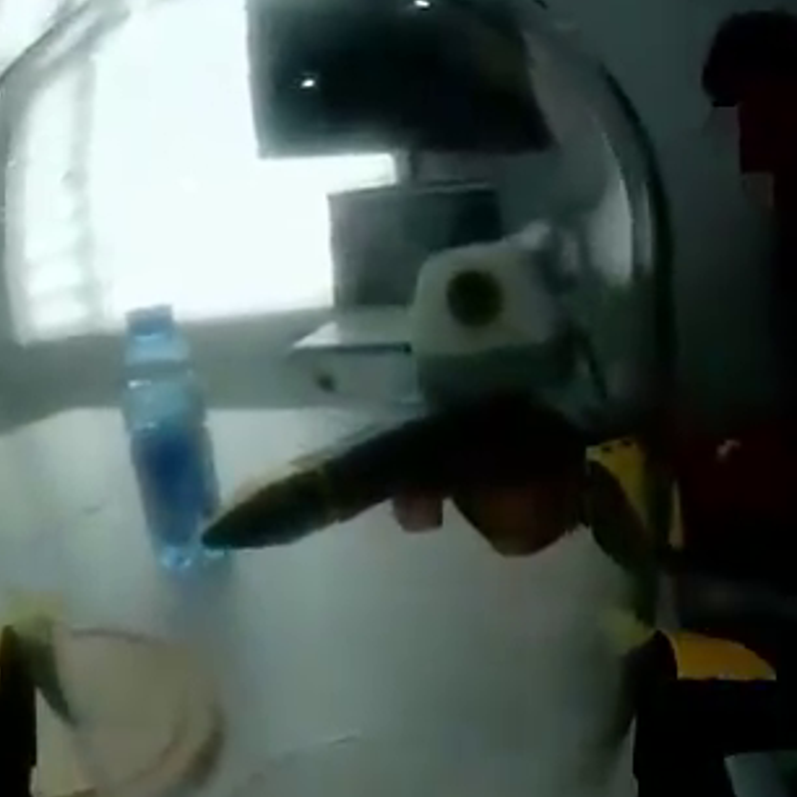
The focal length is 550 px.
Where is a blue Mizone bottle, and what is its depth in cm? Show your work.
Pixel: (167, 446)
Edges: (147, 307), (190, 567)
Size in the image = sqrt((190 - 147)^2 + (567 - 307)^2) = 264 px
Physical size ≈ 21.1 cm
Distance = focal length * physical size / size in the image = 550 * 21.1 / 264 = 44.0 cm
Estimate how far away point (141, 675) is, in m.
0.273
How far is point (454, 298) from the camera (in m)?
0.248
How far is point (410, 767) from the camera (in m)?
0.211
